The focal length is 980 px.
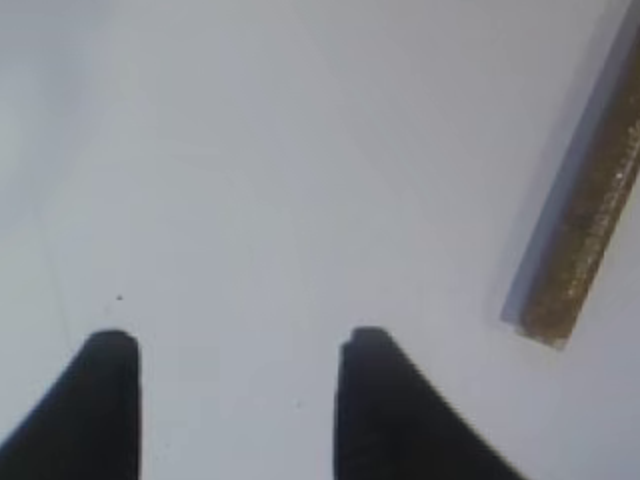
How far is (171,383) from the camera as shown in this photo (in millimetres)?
282

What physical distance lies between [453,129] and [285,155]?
48 millimetres

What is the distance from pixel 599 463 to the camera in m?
0.31

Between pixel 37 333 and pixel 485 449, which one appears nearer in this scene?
pixel 485 449

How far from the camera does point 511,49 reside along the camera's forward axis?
0.919ft

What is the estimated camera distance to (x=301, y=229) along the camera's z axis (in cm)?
28.0

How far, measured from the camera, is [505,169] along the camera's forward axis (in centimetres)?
28.7

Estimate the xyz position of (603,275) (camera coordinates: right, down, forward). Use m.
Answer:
(0.081, 0.009, 0.298)

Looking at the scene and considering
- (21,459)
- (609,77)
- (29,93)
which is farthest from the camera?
(609,77)

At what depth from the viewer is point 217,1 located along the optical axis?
263 mm

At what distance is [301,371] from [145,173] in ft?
0.24

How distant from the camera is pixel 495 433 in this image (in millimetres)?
301

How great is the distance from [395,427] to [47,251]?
0.19 m

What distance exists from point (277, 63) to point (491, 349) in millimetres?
104

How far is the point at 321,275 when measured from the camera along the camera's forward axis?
11.15 inches

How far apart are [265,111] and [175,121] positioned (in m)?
0.03

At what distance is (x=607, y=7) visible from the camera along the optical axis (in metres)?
0.28

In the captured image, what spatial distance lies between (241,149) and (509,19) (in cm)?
8.3

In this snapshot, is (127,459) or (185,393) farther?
(185,393)

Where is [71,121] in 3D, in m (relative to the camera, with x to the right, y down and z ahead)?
(-0.068, -0.032, 0.263)

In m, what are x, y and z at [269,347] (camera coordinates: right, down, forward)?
(-0.015, 0.030, 0.285)

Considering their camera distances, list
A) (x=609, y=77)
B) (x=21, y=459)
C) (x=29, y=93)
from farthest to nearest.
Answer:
(x=609, y=77) → (x=29, y=93) → (x=21, y=459)
